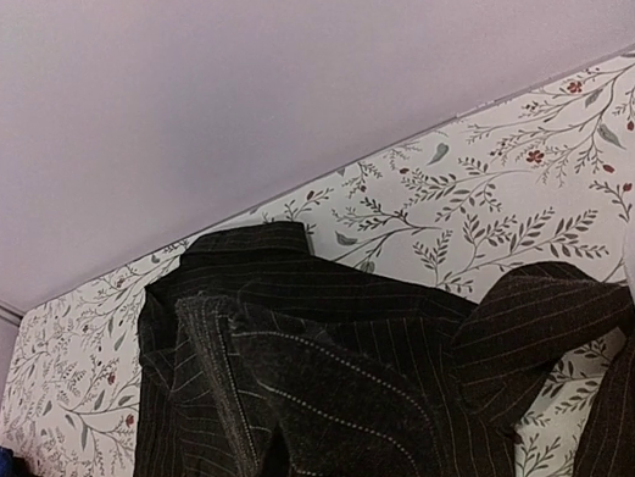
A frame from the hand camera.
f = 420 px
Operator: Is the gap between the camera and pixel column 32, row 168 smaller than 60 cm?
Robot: yes
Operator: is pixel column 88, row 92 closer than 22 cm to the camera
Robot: no
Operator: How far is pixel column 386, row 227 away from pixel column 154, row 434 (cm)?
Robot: 30.1
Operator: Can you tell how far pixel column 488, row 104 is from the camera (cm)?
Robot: 38.6
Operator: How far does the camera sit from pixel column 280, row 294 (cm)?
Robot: 37.0
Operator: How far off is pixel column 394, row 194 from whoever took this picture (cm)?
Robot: 37.8
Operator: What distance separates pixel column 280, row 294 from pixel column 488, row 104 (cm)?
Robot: 28.0
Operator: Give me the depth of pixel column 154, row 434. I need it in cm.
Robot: 35.8
